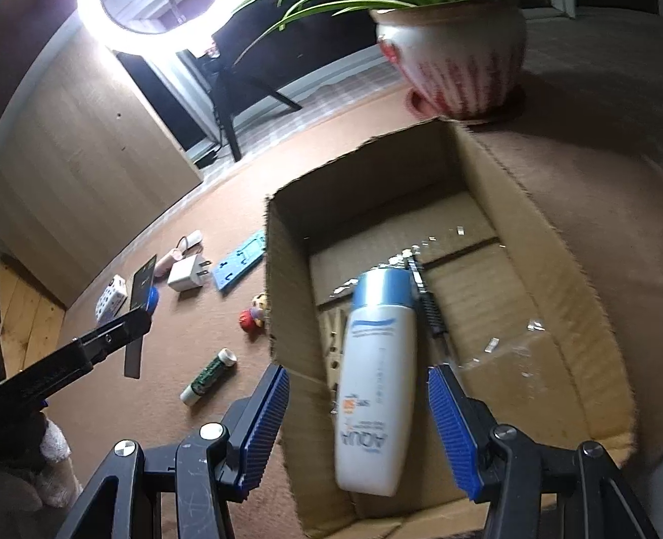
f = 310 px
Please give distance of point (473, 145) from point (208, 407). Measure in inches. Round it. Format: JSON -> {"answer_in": 12}
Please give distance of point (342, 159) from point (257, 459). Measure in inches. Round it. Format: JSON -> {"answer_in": 9}
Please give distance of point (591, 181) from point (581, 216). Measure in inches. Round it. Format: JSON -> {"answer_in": 2}
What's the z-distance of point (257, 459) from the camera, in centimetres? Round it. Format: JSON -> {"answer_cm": 7}
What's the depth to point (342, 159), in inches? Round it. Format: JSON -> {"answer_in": 10}
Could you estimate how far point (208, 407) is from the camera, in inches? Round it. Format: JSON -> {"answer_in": 10}
